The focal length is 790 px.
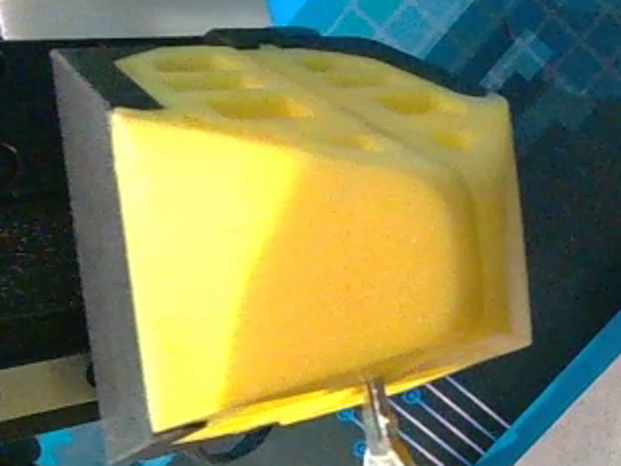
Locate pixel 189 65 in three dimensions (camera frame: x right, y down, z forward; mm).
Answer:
(-16, -23, 108)

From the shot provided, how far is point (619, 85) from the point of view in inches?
27.66

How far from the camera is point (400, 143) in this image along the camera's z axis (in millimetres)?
76

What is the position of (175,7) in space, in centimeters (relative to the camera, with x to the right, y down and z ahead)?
(-2.5, -4.2, 14.9)

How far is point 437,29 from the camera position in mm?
696

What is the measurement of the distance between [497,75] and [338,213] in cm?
66.9

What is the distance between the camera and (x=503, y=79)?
2.310 ft

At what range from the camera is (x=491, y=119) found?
0.296 feet

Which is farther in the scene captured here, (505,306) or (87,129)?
(87,129)

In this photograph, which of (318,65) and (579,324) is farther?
(579,324)

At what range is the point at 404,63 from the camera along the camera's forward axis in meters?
0.119

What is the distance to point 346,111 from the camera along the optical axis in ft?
0.286

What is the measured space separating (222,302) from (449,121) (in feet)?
0.108

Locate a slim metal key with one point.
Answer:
(374,410)

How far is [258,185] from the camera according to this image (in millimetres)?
74

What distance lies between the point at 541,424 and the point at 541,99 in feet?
0.996

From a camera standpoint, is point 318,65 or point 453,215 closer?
point 453,215

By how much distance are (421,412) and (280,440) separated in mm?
140
